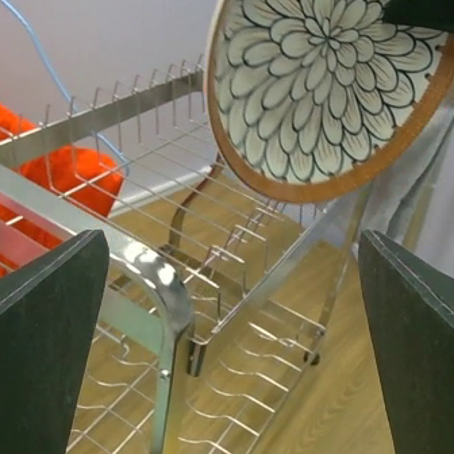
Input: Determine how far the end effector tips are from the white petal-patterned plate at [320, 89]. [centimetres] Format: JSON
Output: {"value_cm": 21.9}
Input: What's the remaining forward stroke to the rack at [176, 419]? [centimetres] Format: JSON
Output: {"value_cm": 1.1}
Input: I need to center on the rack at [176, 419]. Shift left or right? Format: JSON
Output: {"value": "left"}
